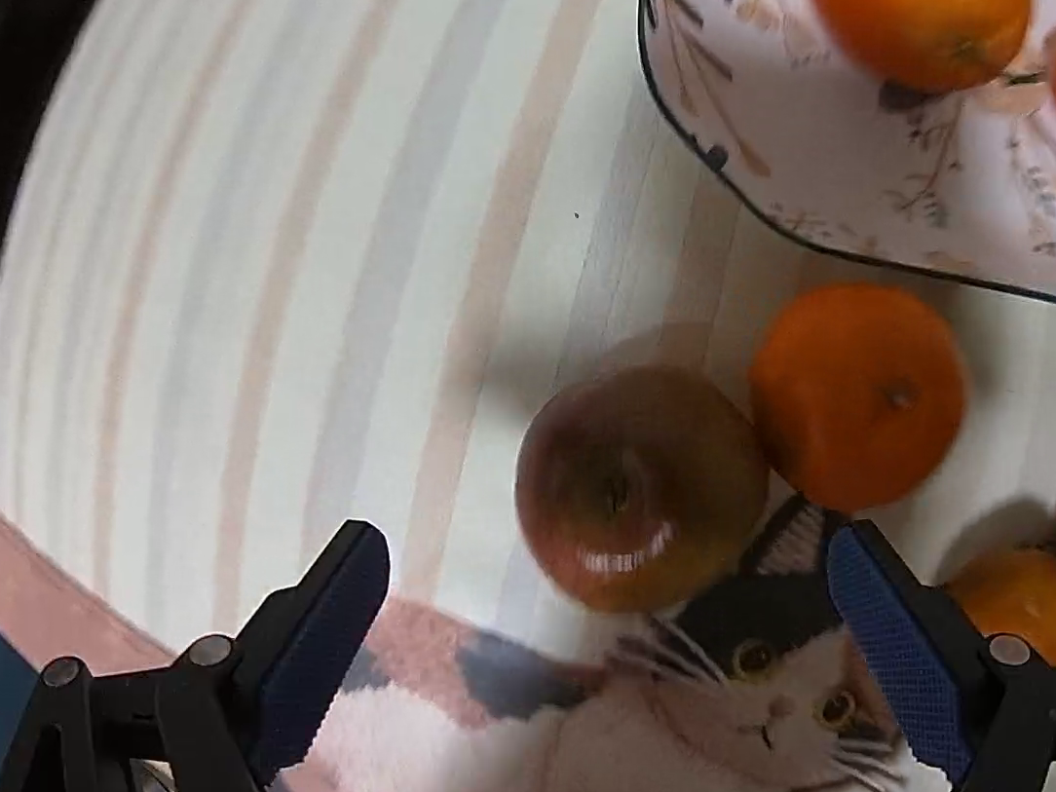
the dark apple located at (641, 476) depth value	12.6 cm
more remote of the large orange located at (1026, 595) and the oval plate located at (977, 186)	the oval plate
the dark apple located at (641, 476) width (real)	6.1 cm
